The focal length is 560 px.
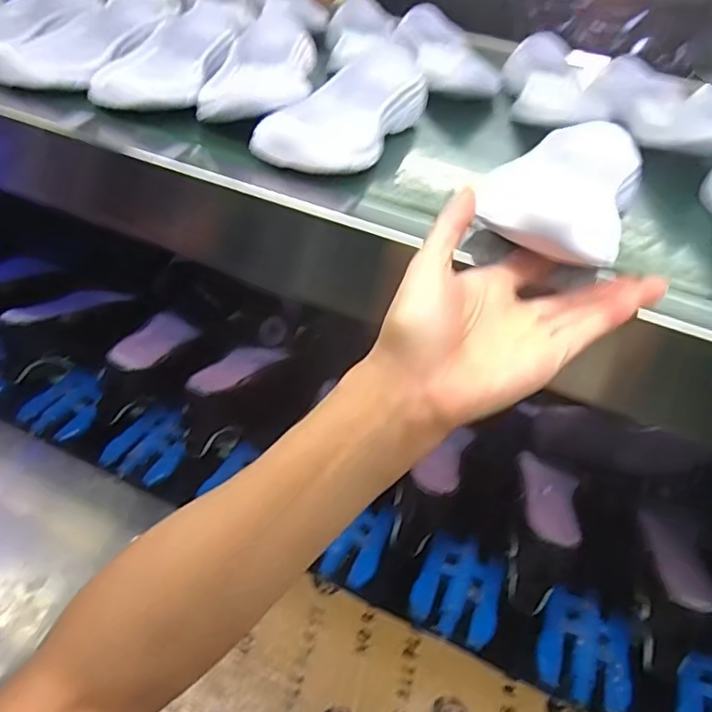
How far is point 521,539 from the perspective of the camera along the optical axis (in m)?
0.610

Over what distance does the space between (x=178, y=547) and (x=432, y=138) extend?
0.516m

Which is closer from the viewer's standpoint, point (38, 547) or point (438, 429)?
point (438, 429)

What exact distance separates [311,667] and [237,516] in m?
0.324

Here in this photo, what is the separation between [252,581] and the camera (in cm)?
28.3

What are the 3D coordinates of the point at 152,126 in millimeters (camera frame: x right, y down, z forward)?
(-177, -199, 479)

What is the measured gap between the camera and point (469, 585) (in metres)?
0.645

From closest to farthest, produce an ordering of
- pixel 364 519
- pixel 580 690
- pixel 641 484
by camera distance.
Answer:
pixel 580 690 < pixel 364 519 < pixel 641 484

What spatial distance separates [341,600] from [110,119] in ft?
1.646

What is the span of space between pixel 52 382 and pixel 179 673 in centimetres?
62.2

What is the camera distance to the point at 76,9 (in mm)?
624

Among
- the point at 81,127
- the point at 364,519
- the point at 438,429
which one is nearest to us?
the point at 438,429

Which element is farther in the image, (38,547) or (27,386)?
(27,386)

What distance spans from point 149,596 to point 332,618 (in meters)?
0.338

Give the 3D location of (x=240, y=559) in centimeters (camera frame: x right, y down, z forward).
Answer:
(-5.7, 10.0, 27.5)

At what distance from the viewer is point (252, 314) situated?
0.864m

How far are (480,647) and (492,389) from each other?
445 mm

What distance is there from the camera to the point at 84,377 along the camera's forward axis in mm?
800

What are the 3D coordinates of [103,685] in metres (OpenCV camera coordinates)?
(-0.119, 0.155, 0.262)

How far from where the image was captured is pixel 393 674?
531mm

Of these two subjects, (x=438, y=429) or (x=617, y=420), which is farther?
(x=617, y=420)

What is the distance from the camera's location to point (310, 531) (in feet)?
0.937

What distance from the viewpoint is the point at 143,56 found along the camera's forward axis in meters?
0.568
